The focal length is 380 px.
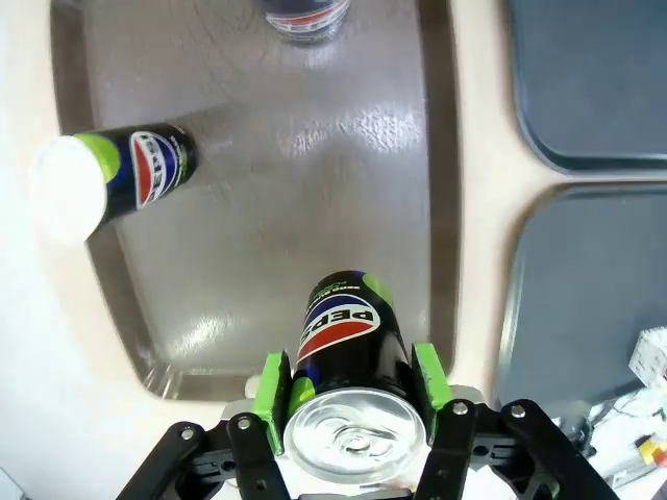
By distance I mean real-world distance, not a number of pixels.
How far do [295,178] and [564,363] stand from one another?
0.32 meters

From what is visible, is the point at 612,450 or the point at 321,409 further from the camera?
the point at 612,450

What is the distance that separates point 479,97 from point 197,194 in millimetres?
217

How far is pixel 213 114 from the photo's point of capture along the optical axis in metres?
0.24

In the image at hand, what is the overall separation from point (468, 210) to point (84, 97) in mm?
312

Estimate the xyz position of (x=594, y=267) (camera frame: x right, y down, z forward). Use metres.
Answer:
(0.239, 0.011, 0.289)

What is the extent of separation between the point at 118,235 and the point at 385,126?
22.9cm

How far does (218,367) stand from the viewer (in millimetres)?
332

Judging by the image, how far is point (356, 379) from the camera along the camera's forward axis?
11.5 cm

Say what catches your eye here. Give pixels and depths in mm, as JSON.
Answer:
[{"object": "matte black square tray", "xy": [585, 302], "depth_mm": 303}, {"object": "slim black silver-topped Pepsi can", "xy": [349, 327], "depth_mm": 147}, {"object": "long brown tray", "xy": [262, 207], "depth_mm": 271}]

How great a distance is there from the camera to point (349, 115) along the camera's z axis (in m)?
0.24

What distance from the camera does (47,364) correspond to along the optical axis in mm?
354

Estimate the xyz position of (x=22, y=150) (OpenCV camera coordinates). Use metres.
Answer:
(-0.284, -0.096, 0.251)

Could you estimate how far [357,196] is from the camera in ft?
0.88

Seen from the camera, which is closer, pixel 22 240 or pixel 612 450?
pixel 22 240

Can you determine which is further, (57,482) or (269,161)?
(57,482)

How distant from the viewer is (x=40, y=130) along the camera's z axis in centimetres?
24.5

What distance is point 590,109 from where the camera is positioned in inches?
9.26
